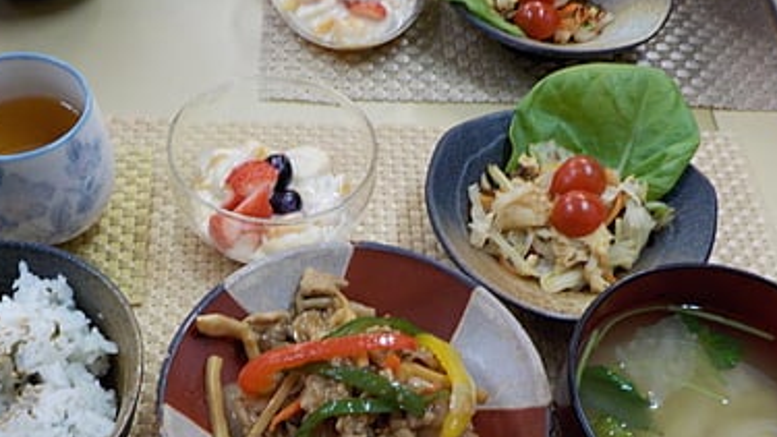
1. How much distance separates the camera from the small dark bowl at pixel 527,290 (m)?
It's about 0.557 m away.
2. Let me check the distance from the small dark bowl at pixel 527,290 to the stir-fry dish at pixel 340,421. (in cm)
~12.4 cm
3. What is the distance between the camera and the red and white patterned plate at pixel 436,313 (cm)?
Around 52.5 cm.
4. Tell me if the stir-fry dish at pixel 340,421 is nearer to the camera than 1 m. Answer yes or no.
yes
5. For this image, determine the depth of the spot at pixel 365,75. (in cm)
The camera is 67.2 cm from the spot at pixel 365,75.
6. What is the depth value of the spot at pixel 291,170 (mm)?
585 mm or so.
